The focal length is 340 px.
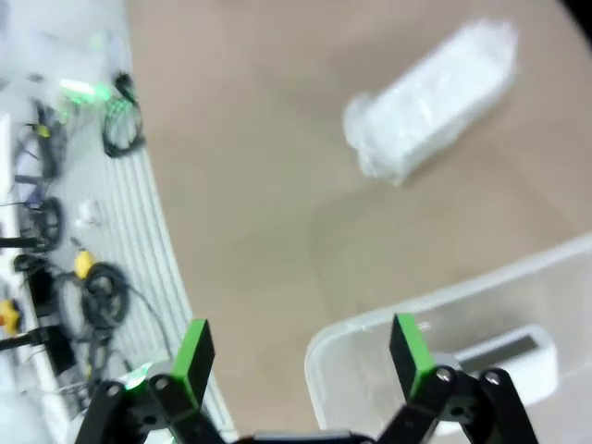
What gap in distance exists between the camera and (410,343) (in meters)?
0.123

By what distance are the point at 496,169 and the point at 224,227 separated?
12.48 inches

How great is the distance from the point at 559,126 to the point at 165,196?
1.633 ft

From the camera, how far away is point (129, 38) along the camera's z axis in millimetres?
480

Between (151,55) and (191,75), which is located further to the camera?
(151,55)

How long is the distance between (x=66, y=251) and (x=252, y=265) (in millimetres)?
663

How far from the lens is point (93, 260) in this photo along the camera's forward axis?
0.696 m

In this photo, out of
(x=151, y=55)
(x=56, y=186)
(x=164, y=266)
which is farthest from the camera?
(x=56, y=186)

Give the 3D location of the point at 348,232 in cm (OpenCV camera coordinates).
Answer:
(5.5, 0.4, 35.4)

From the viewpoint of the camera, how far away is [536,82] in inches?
10.69

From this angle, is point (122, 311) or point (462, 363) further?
point (122, 311)

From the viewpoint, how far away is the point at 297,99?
0.371 meters

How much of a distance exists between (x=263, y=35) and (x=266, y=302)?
1.103ft

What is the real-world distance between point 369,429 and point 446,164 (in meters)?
0.306

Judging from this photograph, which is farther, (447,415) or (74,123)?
(74,123)

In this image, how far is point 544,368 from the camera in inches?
8.46

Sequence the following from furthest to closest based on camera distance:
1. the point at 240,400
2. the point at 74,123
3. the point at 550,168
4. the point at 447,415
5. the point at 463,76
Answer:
the point at 74,123 > the point at 240,400 > the point at 550,168 > the point at 463,76 > the point at 447,415

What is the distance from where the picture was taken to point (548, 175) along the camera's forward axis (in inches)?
10.77

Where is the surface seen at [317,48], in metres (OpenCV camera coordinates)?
(0.026, -0.214, 0.360)

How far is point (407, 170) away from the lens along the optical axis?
32.2 cm

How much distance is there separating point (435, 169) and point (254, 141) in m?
0.209

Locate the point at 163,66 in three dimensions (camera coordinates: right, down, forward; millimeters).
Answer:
(-203, -250, 448)

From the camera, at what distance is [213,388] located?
588 millimetres
